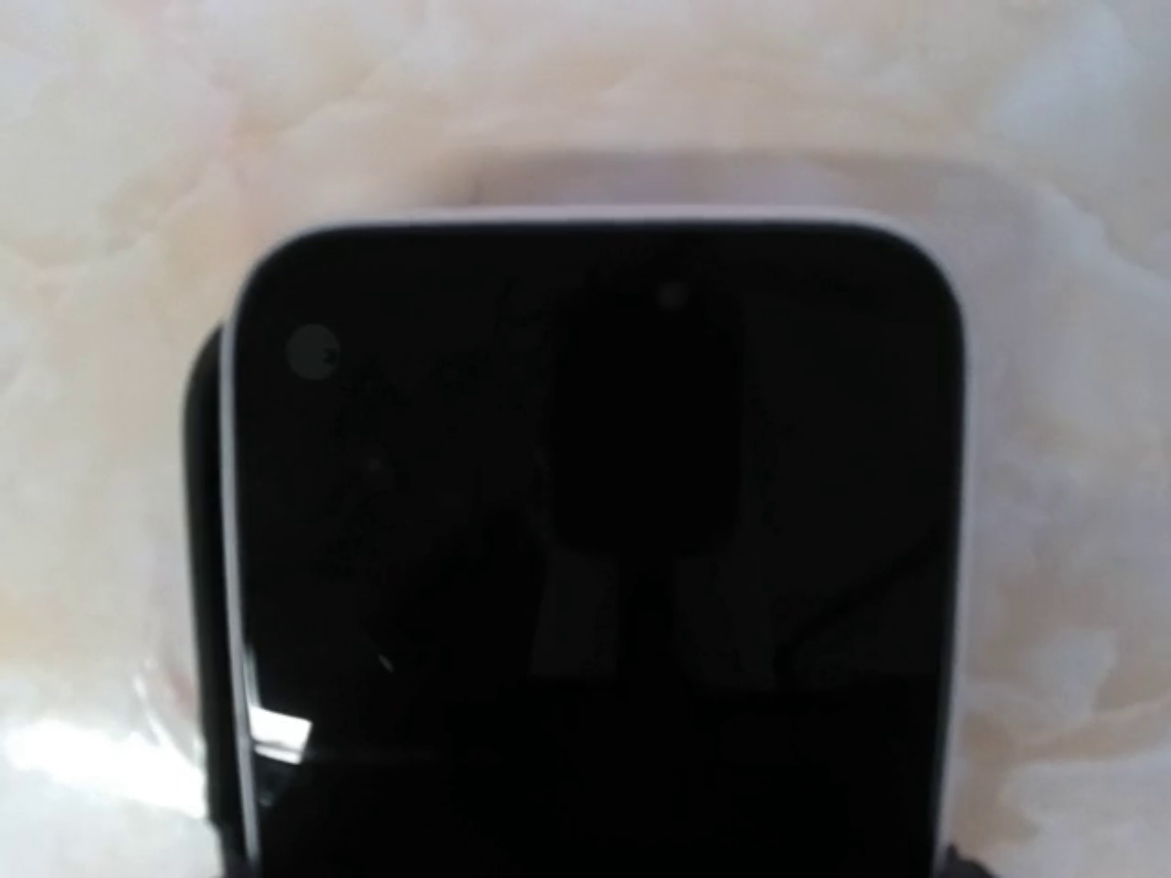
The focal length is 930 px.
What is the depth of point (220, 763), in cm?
11.1
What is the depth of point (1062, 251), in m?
0.105
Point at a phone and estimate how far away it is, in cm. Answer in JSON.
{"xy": [579, 522], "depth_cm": 9.9}
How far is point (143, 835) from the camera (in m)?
0.112
